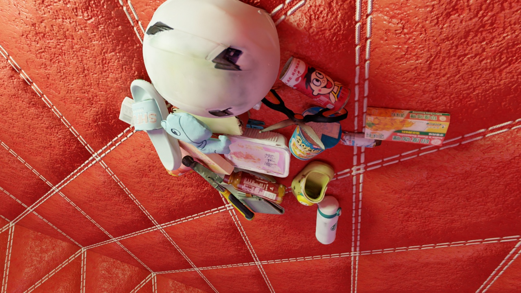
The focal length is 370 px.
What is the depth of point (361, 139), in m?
0.830
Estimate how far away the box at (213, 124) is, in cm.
87.5
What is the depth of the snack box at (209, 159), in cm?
97.3
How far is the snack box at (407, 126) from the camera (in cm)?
76.7
